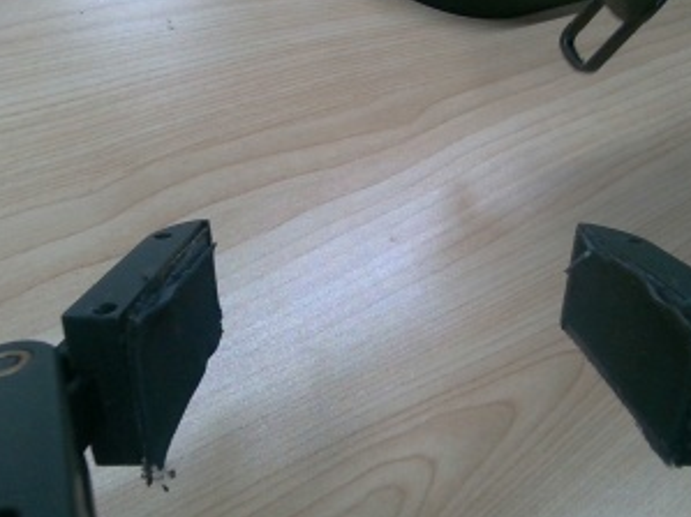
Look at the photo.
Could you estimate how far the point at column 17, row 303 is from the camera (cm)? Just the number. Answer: 15.7
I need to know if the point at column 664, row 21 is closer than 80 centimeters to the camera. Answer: Yes
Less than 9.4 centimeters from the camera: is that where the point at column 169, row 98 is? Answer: No
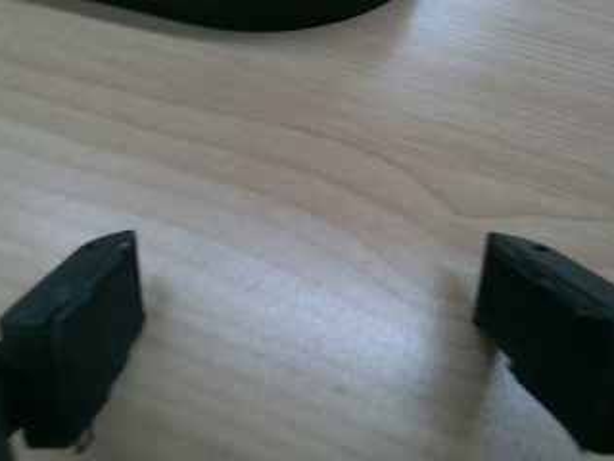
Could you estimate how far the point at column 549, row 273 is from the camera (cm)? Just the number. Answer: 7.4
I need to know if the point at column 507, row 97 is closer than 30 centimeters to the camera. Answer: Yes
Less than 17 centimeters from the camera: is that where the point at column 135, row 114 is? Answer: Yes
